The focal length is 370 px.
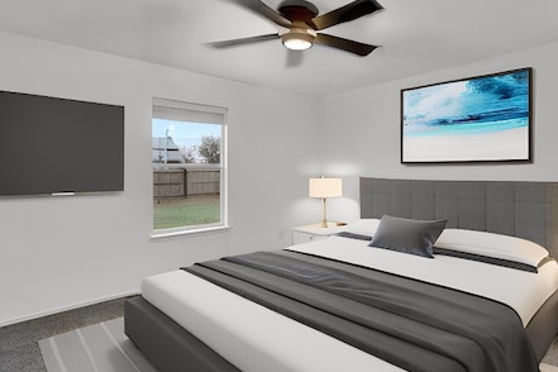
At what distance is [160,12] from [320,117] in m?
3.15

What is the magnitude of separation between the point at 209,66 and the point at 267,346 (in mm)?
3109

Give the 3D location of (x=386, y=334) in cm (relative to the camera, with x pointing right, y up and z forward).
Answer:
(52, -71, 178)

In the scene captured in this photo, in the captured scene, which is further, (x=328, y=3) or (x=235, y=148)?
(x=235, y=148)

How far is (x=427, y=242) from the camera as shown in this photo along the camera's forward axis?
324cm

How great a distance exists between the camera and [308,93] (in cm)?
520

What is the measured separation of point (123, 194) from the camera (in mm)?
3885

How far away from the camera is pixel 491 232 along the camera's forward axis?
349 cm

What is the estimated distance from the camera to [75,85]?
353 centimetres

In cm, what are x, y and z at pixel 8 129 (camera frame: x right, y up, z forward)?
(-222, 47, 320)

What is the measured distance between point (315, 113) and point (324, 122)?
213mm

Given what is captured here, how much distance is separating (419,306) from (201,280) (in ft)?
4.91

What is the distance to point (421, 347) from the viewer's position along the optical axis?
1.66 m

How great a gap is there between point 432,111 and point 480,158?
739 millimetres

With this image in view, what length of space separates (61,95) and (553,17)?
4123 millimetres

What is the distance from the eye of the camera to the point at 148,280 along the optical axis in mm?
2837

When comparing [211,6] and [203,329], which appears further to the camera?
[211,6]

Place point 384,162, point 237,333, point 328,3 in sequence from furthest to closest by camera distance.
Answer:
point 384,162
point 328,3
point 237,333

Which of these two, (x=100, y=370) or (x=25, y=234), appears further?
(x=25, y=234)

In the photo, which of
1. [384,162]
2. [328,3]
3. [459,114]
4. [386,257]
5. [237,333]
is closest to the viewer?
[237,333]

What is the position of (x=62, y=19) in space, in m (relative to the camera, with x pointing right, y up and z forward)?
(-1.64, 1.27, 2.88)

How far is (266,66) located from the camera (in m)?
3.96

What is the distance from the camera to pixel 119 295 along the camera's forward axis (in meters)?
3.90
